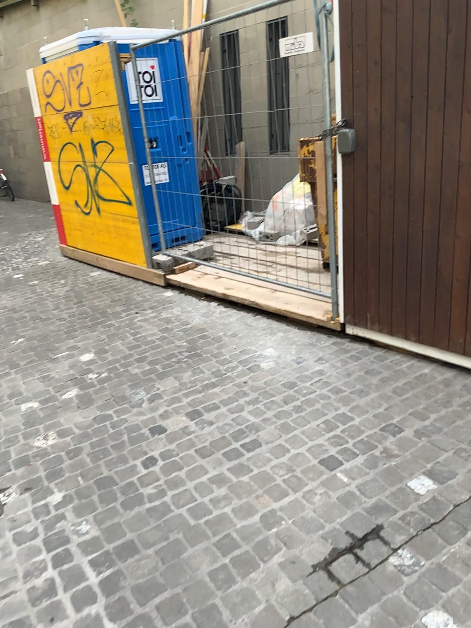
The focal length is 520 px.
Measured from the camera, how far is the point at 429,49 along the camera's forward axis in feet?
8.25

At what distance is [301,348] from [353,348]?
1.08 feet

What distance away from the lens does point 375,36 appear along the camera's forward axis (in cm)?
271

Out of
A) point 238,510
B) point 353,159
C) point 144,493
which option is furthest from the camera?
point 353,159

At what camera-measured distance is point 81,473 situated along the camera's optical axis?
2.42m

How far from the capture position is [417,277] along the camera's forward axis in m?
2.96

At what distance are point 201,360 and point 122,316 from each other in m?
1.18

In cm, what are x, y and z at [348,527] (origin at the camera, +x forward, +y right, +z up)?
(196, 43, -83)

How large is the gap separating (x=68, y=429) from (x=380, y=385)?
171 cm

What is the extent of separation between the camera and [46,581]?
187 cm

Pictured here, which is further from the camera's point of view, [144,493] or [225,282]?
[225,282]

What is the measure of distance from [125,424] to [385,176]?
196cm

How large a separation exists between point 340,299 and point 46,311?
263 centimetres

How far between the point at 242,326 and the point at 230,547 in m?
2.09

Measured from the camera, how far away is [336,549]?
187 cm

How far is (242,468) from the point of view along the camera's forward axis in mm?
2340

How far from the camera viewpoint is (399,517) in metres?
1.98

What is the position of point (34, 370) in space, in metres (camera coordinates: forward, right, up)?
(3.52, -1.35, -0.43)

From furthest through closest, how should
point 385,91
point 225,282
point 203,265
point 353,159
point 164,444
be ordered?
point 203,265 → point 225,282 → point 353,159 → point 385,91 → point 164,444

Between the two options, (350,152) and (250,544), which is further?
(350,152)

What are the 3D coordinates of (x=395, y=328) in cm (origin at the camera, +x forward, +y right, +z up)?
(319, 98, -13)

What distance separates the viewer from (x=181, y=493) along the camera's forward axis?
7.32 ft
